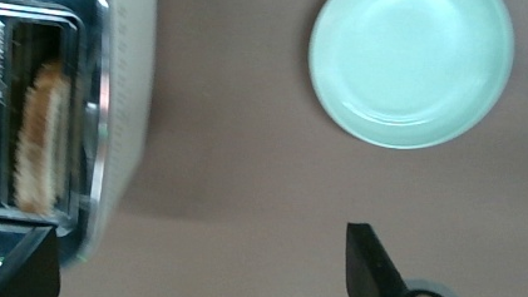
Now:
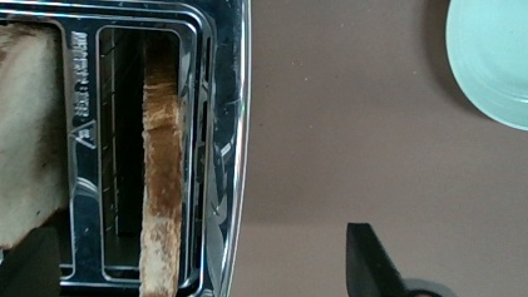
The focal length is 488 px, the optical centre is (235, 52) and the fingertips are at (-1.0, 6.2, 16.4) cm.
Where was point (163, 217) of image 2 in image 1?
[36, 145]
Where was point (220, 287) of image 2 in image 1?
[90, 222]
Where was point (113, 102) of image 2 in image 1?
[27, 79]
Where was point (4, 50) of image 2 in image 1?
out of view
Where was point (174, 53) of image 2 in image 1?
[60, 41]
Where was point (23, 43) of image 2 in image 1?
out of view
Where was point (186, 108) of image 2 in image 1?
[65, 78]
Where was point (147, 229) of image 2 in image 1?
[23, 151]
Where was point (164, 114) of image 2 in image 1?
[49, 80]
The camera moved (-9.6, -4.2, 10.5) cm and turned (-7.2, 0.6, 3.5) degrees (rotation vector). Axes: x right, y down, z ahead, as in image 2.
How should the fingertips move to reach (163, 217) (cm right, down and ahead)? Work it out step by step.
Same point in image 1: (36, 145)
Lens distortion: small
Corrected for the turn = (36, 145) rotated by (7.2, -0.6, -3.5) degrees = (38, 95)
Disparity in x = 38 - 163 = -125 px
Pixels from centre = 38 - 235 = -197 px
Depth = (focal length × move right - pixels from centre × move ahead) / disparity = (488 × (-9.6) - (-197) × 10.5) / (-125) = (-4684.8 - (-2068.5)) / (-125) = -2616.3 / (-125) = 20.9 cm
Right of the camera = (x - centre x) × depth / focal length = (163 - 235) × 20.9 / 488 = -3.1 cm
Down from the camera = (y - centre y) × depth / focal length = (217 - 52) × 20.9 / 488 = 7.1 cm
Offset = (right, down, depth) - fingertips = (-3.1, 7.1, 20.9) - (-1.0, 6.2, 16.4) = (-2.1, 0.9, 4.5) cm
If I closed now, would that point be between the fingertips? no
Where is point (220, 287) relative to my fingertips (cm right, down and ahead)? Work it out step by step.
Same point in image 1: (90, 222)
Lens distortion: small
Corrected for the turn = (90, 222) rotated by (7.2, -0.6, -3.5) degrees = (98, 164)
Disparity in y = 164 - 287 = -123 px
Pixels from centre = 164 - 52 = 112 px
Depth = (focal length × move down - pixels from centre × move ahead) / disparity = (488 × (-4.2) - 112 × 10.5) / (-123) = (-2049.6 - 1176) / (-123) = -3225.6 / (-123) = 26.2 cm
Right of the camera ≈ -0.9 cm
Down from the camera ≈ 12.8 cm
Offset = (right, down, depth) - fingertips = (-0.9, 12.8, 26.2) - (-1.0, 6.2, 16.4) = (0.1, 6.6, 9.8) cm
If I closed now, would that point be between the fingertips? no
